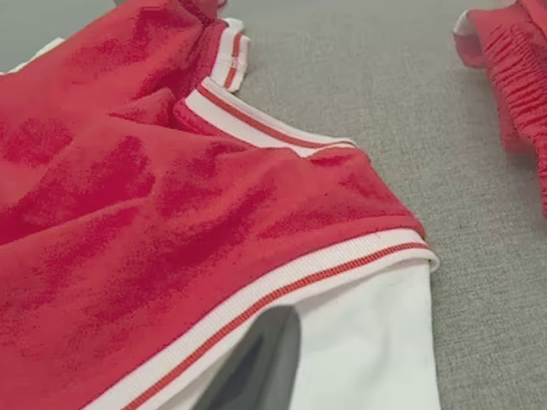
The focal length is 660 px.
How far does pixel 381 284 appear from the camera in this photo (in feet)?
0.640

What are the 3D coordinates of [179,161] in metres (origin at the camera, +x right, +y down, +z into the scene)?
(-0.029, -0.014, 0.227)

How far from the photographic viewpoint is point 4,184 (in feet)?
0.874

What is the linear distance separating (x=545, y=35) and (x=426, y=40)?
136 millimetres

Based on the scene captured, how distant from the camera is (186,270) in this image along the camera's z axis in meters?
0.217

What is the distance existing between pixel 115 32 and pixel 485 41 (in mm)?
178

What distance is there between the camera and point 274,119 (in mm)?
288

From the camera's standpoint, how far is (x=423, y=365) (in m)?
0.179

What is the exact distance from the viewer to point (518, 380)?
172mm

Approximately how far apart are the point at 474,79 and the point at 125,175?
157 mm

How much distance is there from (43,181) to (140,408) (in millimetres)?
98

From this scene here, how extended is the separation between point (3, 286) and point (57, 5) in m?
0.604

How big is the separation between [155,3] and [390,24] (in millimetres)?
122

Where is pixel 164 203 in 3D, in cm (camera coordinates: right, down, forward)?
(-3.3, 0.0, 22.1)

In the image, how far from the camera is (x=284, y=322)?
9.9 centimetres

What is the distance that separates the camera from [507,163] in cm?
24.1

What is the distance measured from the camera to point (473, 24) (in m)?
0.276

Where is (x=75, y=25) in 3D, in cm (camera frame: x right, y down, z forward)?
(-20.1, -18.5, 76.8)
